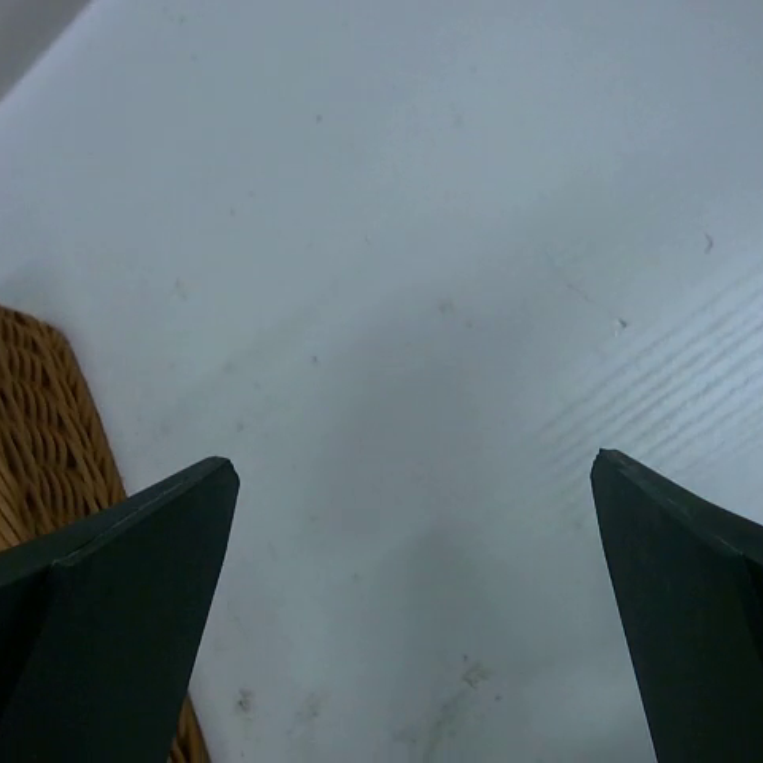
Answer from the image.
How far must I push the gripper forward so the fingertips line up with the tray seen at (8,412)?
Approx. 8.1 cm.

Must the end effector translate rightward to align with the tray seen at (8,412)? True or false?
False.

